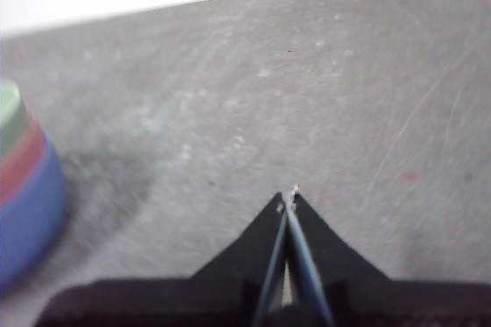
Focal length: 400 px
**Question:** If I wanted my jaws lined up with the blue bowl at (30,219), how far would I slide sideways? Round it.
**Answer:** left: 17cm

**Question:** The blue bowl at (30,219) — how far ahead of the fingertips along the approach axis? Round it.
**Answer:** 11cm

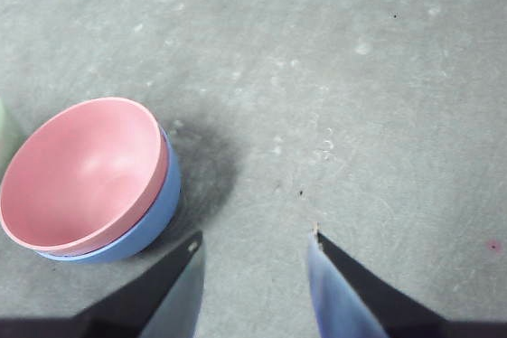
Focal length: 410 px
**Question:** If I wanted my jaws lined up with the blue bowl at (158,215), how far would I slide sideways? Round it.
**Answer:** left: 8cm

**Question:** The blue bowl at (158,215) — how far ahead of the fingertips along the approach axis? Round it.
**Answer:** 18cm

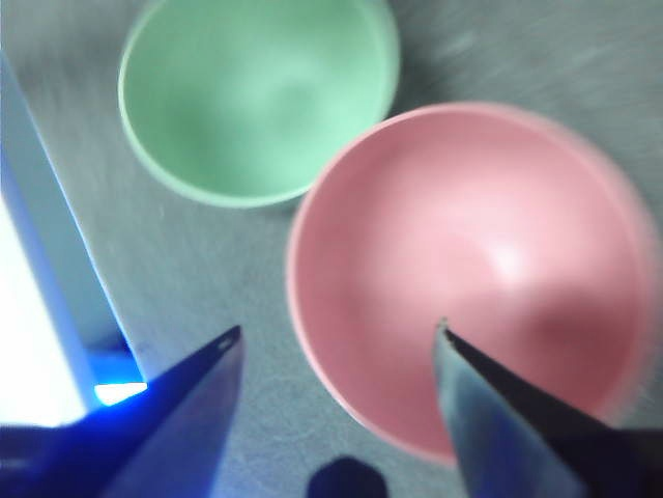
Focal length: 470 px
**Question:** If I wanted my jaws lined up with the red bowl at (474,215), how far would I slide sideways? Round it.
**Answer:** right: 7cm

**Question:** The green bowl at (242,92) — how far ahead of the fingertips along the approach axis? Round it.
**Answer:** 20cm

